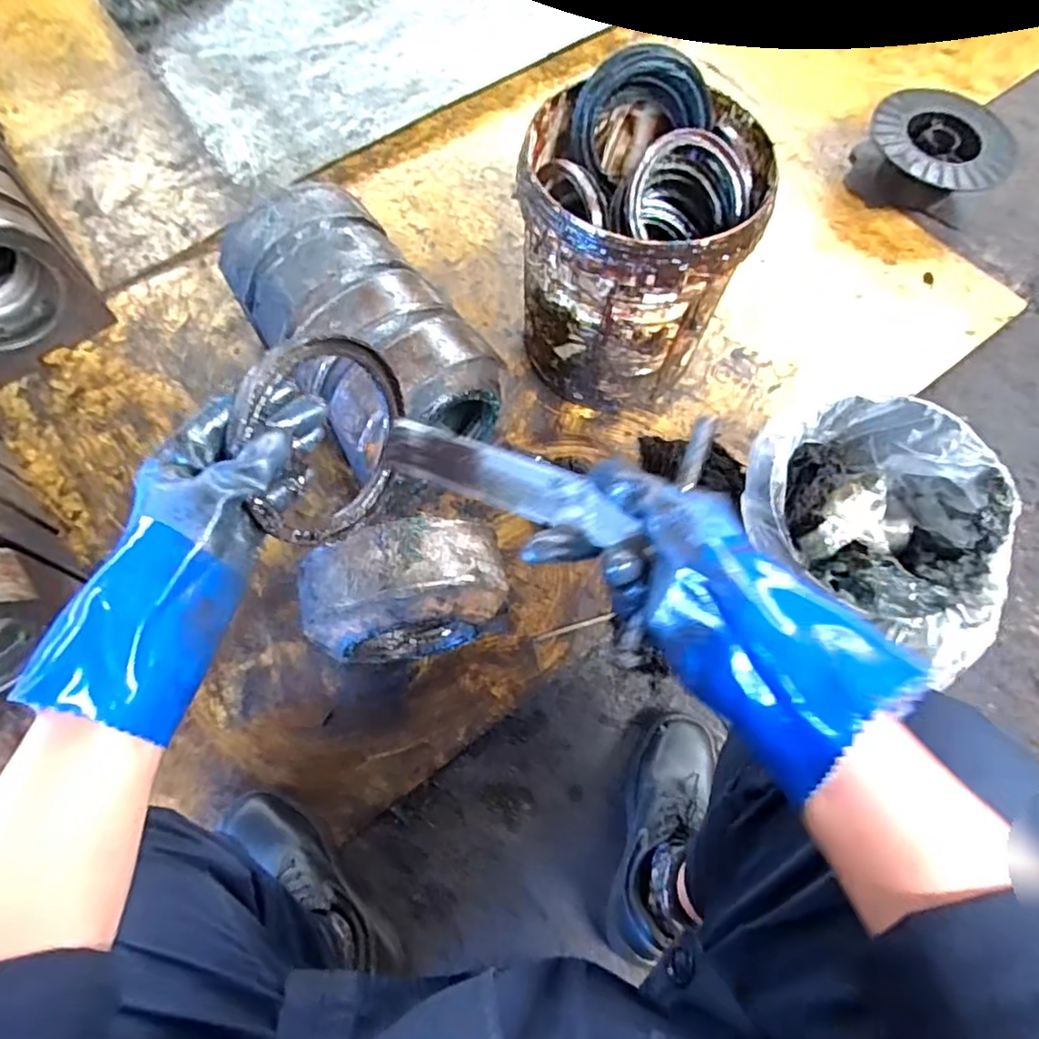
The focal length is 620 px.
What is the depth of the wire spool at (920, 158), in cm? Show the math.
Opposite edges: (850, 154), (1016, 154)
Real span ≈ 30.9 cm
Span in pixels = 1016 − 850 = 166 px
Depth = focal length × real span / span in pixels = 620 × 30.9 / 166 = 115.4 cm
